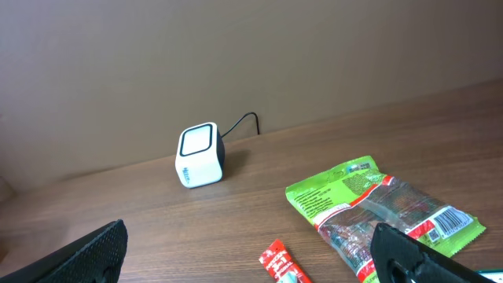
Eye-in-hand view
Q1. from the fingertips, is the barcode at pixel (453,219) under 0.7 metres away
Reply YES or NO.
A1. YES

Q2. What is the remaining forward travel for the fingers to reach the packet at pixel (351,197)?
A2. About 0.188 metres, forward only.

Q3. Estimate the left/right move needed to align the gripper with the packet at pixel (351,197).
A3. For the packet at pixel (351,197): 0.127 metres to the right.

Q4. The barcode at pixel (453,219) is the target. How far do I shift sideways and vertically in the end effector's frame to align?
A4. To center the barcode at pixel (453,219) on the tool axis, the gripper moves 0.204 metres to the right and 0.106 metres down.

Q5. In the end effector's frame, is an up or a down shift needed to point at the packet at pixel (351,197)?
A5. In the gripper's own frame, the vertical direction toward the packet at pixel (351,197) is down.

